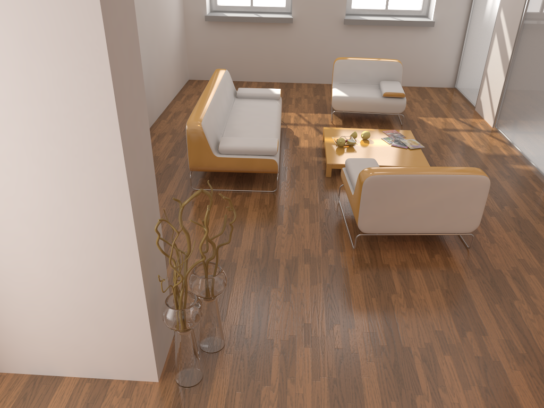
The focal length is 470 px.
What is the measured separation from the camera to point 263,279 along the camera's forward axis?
10.7ft

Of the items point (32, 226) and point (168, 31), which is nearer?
point (32, 226)

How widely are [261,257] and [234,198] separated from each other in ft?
3.05

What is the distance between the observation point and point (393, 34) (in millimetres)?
7186

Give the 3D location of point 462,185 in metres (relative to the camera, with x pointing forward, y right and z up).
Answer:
(3.30, 1.34, 0.13)

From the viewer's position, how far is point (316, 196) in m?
4.32

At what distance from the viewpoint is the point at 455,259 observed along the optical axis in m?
3.51

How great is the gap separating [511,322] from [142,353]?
2.23 metres

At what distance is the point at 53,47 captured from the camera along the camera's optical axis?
1.67 meters

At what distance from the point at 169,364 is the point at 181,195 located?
6.46ft

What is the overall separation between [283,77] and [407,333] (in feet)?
18.3

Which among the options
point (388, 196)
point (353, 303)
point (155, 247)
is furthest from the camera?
point (388, 196)

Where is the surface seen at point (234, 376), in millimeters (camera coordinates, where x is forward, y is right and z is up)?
(2549, -206, -936)

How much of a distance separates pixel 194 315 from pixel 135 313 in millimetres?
292

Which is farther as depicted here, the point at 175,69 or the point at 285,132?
the point at 175,69

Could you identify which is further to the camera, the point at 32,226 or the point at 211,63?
the point at 211,63

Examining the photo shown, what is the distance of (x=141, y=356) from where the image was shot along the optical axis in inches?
95.4

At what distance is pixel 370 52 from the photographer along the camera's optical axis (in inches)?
289

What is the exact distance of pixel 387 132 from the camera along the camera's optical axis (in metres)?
5.34

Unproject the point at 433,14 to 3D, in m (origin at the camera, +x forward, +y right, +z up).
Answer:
(7.01, 2.41, 2.82)

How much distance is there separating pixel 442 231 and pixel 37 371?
2.79 m

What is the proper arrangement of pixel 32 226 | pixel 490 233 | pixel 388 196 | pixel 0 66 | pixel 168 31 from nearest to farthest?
pixel 0 66 < pixel 32 226 < pixel 388 196 < pixel 490 233 < pixel 168 31

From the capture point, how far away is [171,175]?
466 centimetres
